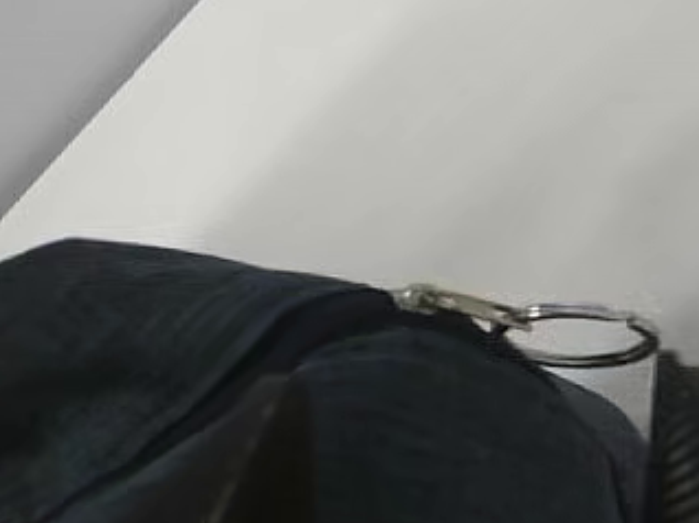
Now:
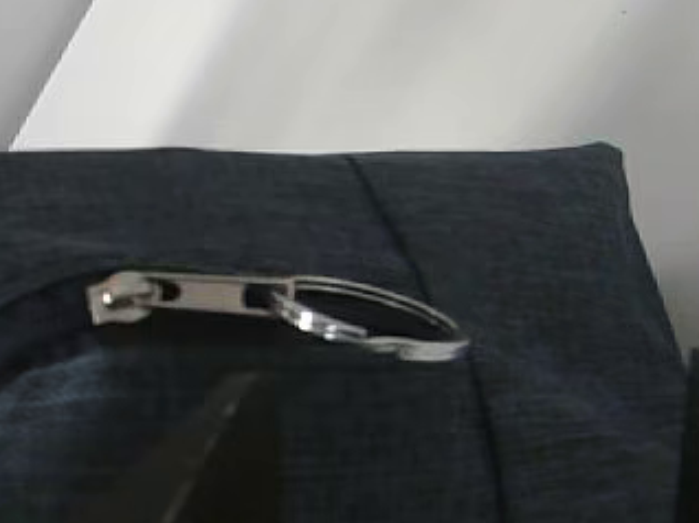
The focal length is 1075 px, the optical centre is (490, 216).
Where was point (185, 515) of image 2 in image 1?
on the gripper
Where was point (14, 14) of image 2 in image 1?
[0, 126]
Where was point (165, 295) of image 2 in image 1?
moved
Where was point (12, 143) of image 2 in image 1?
out of view
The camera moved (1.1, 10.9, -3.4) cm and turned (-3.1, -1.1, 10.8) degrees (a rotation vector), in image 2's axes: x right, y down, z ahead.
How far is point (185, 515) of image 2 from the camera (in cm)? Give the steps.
In image 1: it moves with the camera, so can't triangulate
Depth by eye ≈ 8.7 cm
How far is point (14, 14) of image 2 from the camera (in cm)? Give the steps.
In image 1: (0, 126)
Lens distortion: small
Corrected for the turn = (0, 126) rotated by (3.1, 1.1, -10.8) degrees = (9, 160)
Parallax in y = 160 - 14 = 146 px
Pixels from centre = 160 - 216 = -56 px
Depth = (focal length * move down - pixels from centre * move ahead) / parallax = (1075 * 10.9 - (-56) * (-3.4)) / 146 = (11717.5 - 190.4) / 146 = 11527.1 / 146 = 79.0 cm
